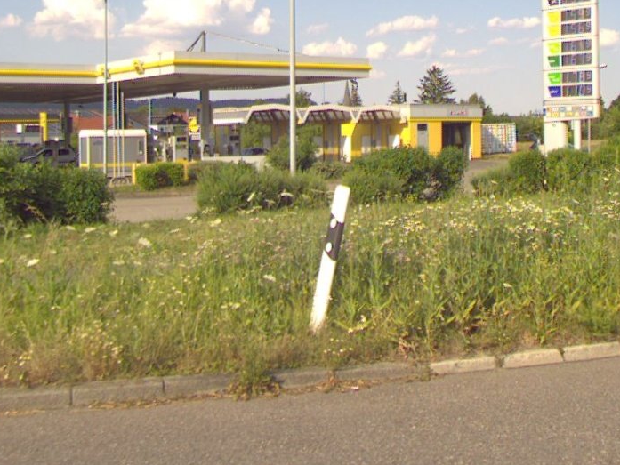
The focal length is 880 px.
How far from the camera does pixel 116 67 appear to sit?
43469 millimetres

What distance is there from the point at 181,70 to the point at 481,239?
32.9 meters

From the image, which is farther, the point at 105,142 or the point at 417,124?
the point at 417,124

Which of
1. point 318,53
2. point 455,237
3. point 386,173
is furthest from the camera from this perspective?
point 318,53

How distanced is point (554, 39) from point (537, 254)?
59.2 ft

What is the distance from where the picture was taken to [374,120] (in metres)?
70.8

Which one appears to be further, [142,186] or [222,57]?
[222,57]

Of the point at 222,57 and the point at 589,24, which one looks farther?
the point at 222,57

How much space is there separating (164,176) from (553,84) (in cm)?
1881

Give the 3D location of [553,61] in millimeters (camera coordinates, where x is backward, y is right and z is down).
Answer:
(-23537, 6562, -4422)

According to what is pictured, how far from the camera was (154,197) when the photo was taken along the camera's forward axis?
3556cm

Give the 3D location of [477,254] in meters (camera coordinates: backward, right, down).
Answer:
(-7.25, 1.35, 0.16)

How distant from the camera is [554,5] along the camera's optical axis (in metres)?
23.3

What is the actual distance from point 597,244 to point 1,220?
1038 centimetres

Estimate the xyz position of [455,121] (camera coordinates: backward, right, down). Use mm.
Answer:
(-71172, 11765, -8699)

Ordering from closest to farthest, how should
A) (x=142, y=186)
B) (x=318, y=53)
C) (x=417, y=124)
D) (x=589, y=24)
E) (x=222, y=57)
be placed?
(x=589, y=24) → (x=142, y=186) → (x=222, y=57) → (x=318, y=53) → (x=417, y=124)

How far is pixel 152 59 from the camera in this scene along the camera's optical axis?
132 ft

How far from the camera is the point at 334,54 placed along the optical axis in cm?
4328

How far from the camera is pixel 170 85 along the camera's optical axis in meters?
49.0

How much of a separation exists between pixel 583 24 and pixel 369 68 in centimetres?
2257

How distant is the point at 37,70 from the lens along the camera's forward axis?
44.0m

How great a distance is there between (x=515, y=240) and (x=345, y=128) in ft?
226

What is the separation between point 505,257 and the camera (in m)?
7.06
